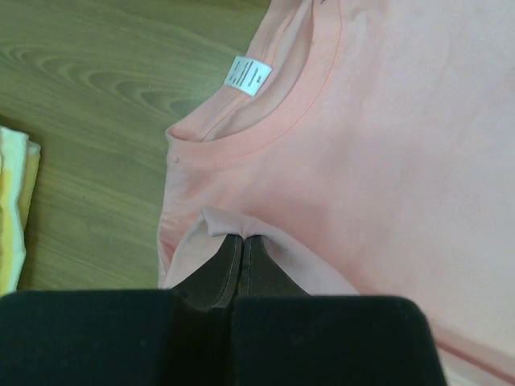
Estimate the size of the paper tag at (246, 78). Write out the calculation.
Actual span ≈ 2.5 cm
Endpoints: (241, 90), (255, 60)
Span in the image = √((255 − 241)² + (90 − 60)²) = 33 px
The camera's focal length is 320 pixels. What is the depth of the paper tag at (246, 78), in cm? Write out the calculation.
Distance from the camera = focal length × actual span / span in the image = 320 × 2.5 / 33 = 24.2 cm
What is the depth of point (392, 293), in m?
0.27
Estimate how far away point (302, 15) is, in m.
0.24
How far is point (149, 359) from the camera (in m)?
0.03
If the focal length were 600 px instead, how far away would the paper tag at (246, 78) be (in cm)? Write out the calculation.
Distance from the camera = focal length × actual span / span in the image = 600 × 2.5 / 33 = 45.5 cm
